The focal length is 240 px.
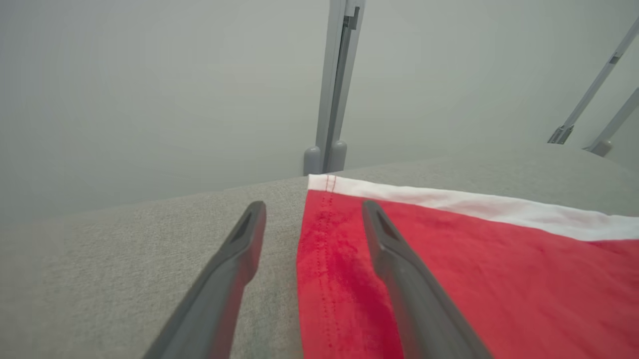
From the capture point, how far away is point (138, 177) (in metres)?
0.448

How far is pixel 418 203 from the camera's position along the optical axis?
167 mm

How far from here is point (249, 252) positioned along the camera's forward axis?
83 mm

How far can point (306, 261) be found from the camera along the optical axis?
14.4 centimetres

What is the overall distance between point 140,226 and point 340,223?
0.514ft

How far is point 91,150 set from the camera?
0.391 metres

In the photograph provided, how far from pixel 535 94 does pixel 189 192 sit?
1.023m

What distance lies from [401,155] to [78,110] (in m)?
0.689

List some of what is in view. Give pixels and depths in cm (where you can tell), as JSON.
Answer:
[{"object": "grey metal post", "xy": [334, 99], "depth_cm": 52.1}, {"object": "garment", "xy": [474, 279]}]

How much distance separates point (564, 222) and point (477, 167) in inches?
5.71

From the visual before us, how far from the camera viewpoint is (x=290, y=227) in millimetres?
194

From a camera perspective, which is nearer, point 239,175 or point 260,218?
point 260,218

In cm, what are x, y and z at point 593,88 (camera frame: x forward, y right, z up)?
(82.0, 97.4, 36.7)

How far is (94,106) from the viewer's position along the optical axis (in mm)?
357

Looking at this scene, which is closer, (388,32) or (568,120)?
(388,32)

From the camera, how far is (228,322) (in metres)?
0.066

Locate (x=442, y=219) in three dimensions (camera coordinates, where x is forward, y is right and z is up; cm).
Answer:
(16.7, 8.3, -2.0)

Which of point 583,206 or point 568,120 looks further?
point 568,120
